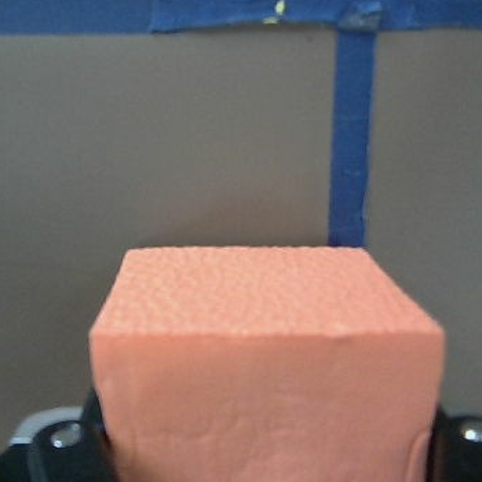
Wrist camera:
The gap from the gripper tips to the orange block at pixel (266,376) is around 5.0 centimetres.
